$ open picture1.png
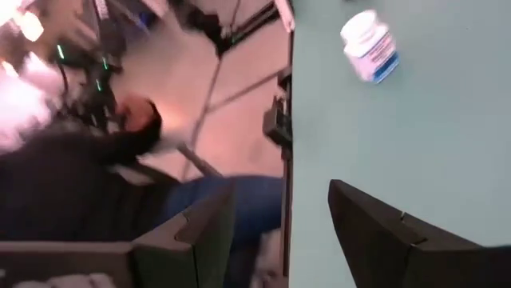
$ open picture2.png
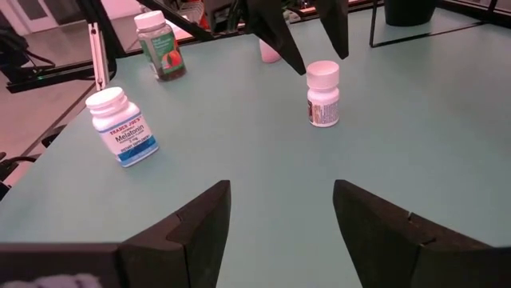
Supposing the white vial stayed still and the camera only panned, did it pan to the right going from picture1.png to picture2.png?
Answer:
yes
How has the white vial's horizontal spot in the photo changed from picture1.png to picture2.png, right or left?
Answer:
left
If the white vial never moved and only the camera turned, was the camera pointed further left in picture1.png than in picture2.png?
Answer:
yes
